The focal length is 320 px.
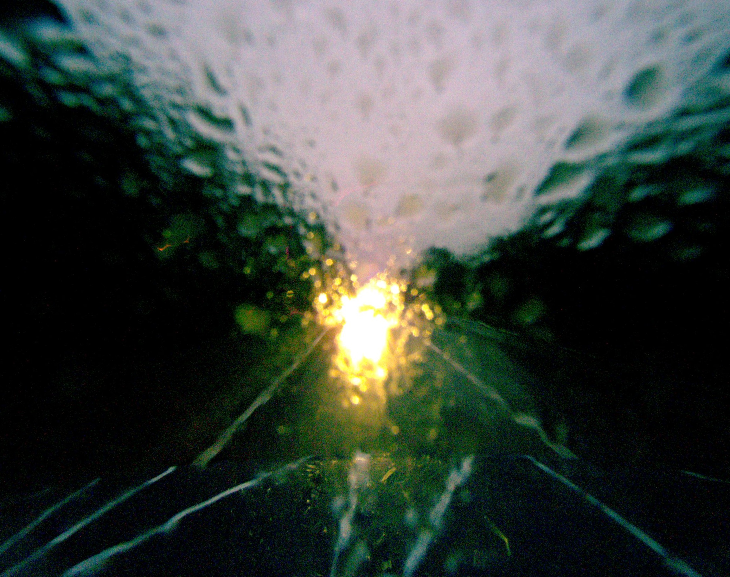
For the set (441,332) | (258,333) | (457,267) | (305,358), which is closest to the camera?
(305,358)

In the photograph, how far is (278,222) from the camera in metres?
34.7

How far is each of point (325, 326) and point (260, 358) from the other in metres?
7.04

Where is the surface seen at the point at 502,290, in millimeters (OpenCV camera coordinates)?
(17157, 292, 39954)

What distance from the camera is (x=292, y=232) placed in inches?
1487

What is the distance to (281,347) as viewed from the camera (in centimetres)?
1056

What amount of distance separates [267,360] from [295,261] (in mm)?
31599

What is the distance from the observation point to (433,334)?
11.7 meters

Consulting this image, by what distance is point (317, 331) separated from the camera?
14.1 metres

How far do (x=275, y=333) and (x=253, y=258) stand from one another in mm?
19631

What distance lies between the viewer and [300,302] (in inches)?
1616

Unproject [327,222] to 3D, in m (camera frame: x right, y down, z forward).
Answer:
(-6.60, -11.66, 56.57)

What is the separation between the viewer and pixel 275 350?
10.3 meters

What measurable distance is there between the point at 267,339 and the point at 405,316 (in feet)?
32.2

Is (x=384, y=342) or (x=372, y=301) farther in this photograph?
(x=372, y=301)

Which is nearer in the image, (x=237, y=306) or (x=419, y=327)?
(x=419, y=327)

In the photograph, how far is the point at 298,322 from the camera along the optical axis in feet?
64.2

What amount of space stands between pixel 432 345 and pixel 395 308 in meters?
20.1

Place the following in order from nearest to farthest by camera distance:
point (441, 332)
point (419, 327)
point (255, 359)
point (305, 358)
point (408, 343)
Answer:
point (305, 358) → point (255, 359) → point (408, 343) → point (441, 332) → point (419, 327)

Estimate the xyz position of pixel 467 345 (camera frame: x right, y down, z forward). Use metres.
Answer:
(3.05, 1.70, 9.52)

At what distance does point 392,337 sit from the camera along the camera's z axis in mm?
11396

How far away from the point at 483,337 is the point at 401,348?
11.7ft
